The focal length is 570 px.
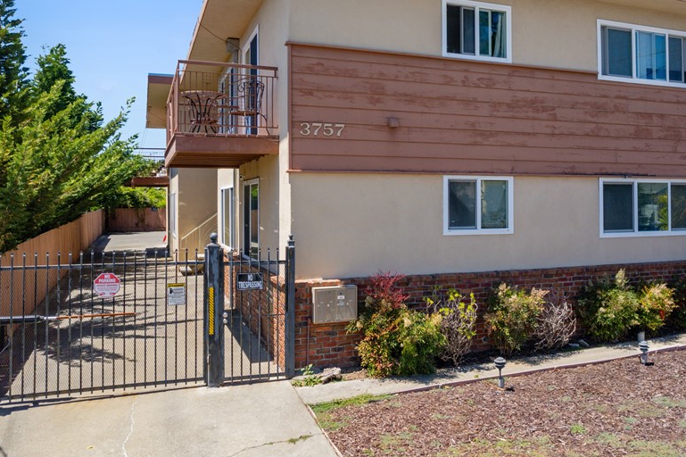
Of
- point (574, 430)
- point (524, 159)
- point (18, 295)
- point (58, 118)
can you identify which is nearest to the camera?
point (574, 430)

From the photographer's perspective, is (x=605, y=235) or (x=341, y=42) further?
(x=605, y=235)

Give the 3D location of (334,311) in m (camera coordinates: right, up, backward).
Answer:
(-0.11, -1.13, -7.92)

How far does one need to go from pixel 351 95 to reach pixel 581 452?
17.9ft

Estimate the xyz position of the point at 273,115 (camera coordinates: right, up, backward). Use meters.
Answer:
(-1.10, 1.81, -9.12)

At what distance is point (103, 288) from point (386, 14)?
546 cm

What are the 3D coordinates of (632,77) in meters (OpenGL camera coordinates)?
(5.34, 2.79, -9.94)

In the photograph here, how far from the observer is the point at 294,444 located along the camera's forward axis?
232 inches

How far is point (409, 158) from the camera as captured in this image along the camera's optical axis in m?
8.58

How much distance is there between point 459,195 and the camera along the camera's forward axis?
8995 mm

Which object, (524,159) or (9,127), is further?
(9,127)

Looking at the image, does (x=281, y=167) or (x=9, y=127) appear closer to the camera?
(x=281, y=167)

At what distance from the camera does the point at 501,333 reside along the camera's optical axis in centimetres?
848

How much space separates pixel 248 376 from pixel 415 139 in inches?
163

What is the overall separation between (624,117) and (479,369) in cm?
543

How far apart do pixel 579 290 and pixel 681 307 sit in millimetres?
1987

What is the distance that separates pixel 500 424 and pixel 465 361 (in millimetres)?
2314

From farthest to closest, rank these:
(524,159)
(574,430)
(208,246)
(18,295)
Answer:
(18,295) → (524,159) → (208,246) → (574,430)

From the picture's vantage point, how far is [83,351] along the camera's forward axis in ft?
31.6

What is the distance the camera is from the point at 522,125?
9.19 metres

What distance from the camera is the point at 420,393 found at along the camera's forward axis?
23.7 feet

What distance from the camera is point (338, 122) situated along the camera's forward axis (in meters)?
8.27

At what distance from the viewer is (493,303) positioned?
869cm
